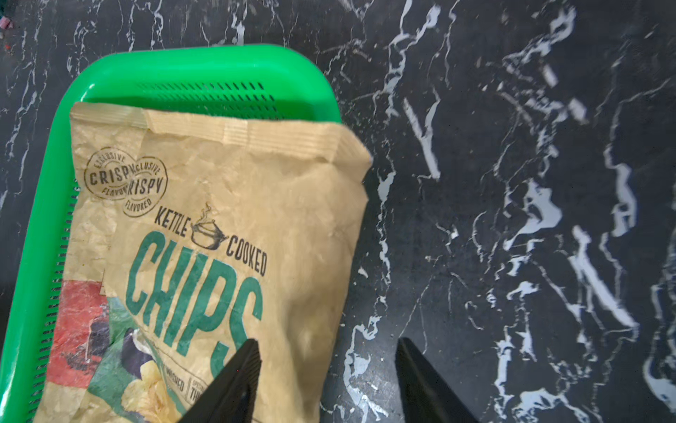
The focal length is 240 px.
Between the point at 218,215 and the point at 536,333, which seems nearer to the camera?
the point at 218,215

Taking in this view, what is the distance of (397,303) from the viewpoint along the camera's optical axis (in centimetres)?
21.9

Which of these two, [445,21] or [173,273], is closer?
[173,273]

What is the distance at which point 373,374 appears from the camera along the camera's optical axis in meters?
0.22

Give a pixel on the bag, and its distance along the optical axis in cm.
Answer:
(256,183), 13.6 cm

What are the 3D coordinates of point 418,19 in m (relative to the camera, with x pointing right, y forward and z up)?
(0.080, 0.242, 0.178)

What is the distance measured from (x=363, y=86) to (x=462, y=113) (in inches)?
3.90

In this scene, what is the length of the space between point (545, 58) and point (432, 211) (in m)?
0.15

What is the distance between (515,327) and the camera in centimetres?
19.7

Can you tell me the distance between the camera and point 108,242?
205 millimetres

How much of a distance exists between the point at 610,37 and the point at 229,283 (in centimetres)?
33.9

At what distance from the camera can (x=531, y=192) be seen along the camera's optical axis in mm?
205

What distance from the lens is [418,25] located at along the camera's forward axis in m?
0.24

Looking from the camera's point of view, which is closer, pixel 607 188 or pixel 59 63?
pixel 607 188

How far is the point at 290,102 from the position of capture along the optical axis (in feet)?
0.59

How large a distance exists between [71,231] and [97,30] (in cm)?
34.5

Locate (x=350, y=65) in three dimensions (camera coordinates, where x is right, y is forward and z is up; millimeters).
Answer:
(12, 253, 143)

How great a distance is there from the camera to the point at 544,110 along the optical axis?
0.21 m
